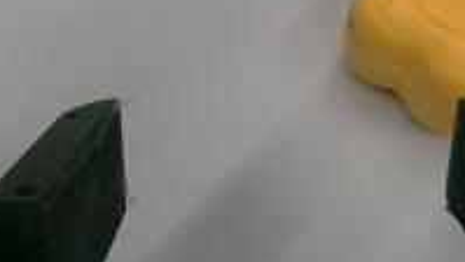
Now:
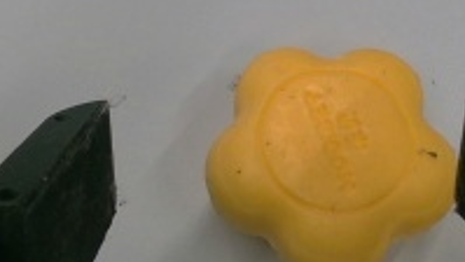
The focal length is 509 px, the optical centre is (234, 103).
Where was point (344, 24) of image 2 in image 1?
out of view
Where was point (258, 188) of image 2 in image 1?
[408, 16]
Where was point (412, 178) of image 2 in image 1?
out of view
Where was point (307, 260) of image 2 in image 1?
[450, 79]
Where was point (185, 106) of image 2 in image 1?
out of view
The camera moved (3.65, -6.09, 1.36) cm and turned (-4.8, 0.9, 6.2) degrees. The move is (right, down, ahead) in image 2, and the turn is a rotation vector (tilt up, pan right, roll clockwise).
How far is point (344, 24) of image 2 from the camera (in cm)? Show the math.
Same point in image 1: out of view, so can't triangulate
Estimated depth ≈ 18.1 cm
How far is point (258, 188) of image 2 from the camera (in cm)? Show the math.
Same point in image 1: (408, 16)
Lens distortion: small
Without the rotation = (408, 16) rotated by (4.8, -0.9, -6.2) degrees = (390, -46)
Parallax in y = -46 - 188 = -234 px
Pixels from centre = -46 - 103 = -149 px
Depth = (focal length · move down - pixels from centre · move ahead) / parallax = (509 · (-6.09) - (-149) · 1.36) / (-234) = (-3099.81 - (-202.64)) / (-234) = -2897.17 / (-234) = 12.4 cm
